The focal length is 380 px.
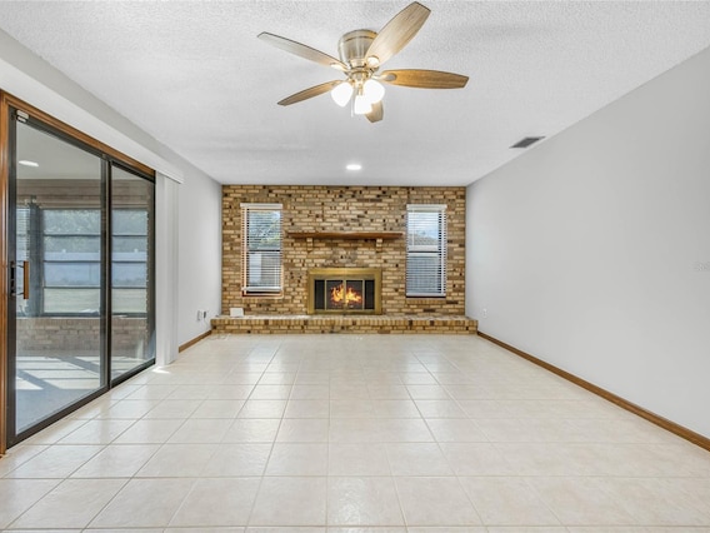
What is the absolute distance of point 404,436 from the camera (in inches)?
98.5

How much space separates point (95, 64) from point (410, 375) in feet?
11.9

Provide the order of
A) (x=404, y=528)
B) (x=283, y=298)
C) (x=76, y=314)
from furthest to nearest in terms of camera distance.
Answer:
1. (x=283, y=298)
2. (x=76, y=314)
3. (x=404, y=528)

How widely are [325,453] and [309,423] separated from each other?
44 cm

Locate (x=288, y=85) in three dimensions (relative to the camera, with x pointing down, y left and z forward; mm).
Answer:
(-1339, 498, 2774)

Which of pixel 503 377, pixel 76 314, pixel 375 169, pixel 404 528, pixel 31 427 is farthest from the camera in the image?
pixel 375 169

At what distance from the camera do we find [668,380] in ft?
8.81

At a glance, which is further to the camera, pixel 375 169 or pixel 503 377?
pixel 375 169

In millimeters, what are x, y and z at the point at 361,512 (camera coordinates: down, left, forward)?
(1134, -30, 1742)

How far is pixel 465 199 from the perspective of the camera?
657 centimetres

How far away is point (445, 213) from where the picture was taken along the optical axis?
259 inches

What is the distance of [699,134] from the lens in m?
2.48

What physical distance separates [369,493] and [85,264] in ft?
8.88

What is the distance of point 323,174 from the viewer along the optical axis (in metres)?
5.58

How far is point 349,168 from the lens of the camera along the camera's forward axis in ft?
17.1

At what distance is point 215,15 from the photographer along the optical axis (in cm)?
197

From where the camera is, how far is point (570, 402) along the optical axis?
3183mm

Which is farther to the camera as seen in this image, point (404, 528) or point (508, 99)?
point (508, 99)

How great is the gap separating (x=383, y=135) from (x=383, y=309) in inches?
133

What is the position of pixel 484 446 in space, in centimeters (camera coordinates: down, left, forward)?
(112, -80, 239)

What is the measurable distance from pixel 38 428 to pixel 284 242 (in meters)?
4.36

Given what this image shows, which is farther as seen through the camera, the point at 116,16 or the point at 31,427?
the point at 31,427

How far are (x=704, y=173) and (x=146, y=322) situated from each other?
481 centimetres
